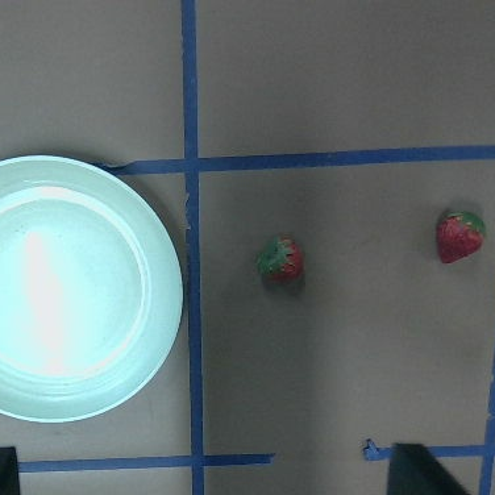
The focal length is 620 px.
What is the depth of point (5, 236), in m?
0.451
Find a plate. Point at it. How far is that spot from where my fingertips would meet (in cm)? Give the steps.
Where the fingertips would meet: pixel (202, 462), depth: about 15.9 cm
Plate: pixel (46, 286), depth: about 46.2 cm
Forward = object depth - fingertip depth = 46.2 - 15.9 = 30.3 cm
Right of the fingertips: about -9.5 cm
Down from the fingertips: about -5.9 cm
Straight-line distance = sqrt(forward^2 + right^2 + down^2) = sqrt(30.3^2 + (-9.5)^2 + (-5.9)^2) = 32.3 cm
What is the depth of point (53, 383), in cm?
48.0
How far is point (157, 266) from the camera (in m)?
0.450
